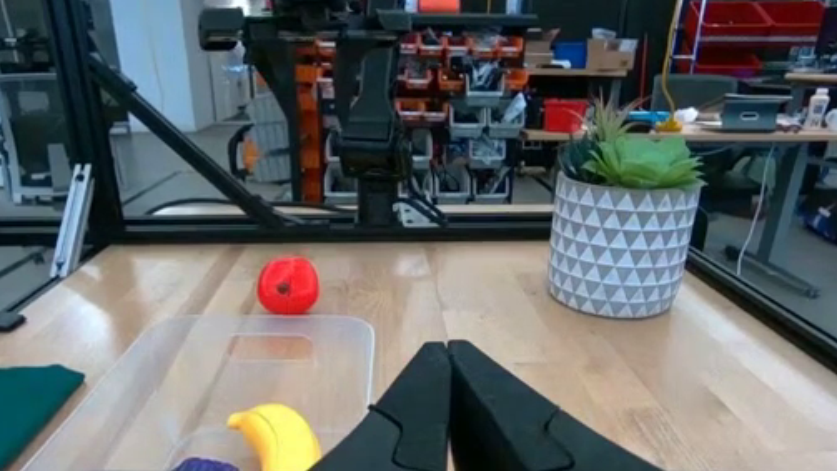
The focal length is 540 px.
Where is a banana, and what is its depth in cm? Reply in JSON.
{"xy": [277, 431], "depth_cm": 30.5}
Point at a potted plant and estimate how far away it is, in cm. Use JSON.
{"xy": [628, 178], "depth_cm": 46.9}
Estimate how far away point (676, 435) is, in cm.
35.5
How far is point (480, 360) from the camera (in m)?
0.093
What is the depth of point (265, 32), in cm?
44.6
